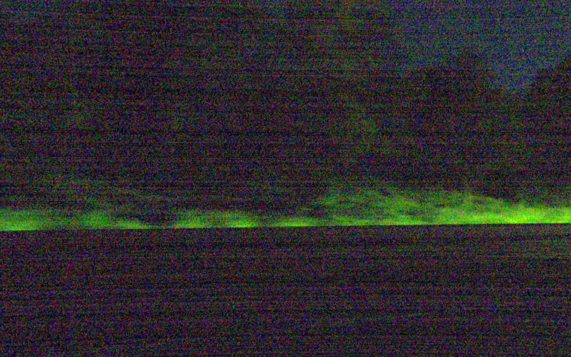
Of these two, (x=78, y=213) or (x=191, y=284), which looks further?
(x=78, y=213)

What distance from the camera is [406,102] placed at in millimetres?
40136

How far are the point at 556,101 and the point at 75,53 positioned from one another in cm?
3810

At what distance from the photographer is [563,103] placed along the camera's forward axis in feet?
147

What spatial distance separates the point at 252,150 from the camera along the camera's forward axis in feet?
147

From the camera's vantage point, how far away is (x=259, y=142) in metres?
44.3

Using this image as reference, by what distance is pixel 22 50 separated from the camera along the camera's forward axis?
3636 centimetres

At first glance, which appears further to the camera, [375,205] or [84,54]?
[84,54]

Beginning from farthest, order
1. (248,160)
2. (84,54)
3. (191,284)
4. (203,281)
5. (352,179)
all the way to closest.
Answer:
(248,160), (352,179), (84,54), (191,284), (203,281)

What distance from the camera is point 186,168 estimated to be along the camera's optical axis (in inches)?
1621

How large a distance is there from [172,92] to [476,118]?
21.8 m

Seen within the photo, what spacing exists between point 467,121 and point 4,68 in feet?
108

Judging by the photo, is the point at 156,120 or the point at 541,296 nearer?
the point at 541,296

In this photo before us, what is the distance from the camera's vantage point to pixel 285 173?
41.0 meters

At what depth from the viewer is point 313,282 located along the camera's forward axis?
6786mm

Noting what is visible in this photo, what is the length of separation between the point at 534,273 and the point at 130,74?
104ft

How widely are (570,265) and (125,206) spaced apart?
2176 cm

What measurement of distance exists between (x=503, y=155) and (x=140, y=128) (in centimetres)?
2453

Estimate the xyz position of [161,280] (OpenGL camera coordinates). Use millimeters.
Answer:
(-1328, -1077, -6094)

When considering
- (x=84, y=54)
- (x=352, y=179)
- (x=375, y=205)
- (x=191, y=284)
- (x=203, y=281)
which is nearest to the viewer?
(x=203, y=281)

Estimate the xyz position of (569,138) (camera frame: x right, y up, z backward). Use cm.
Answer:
(2334, 322, -4051)

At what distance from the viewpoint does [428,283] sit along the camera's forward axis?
722 centimetres

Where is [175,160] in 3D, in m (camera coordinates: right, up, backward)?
(-8.11, 1.27, -42.14)
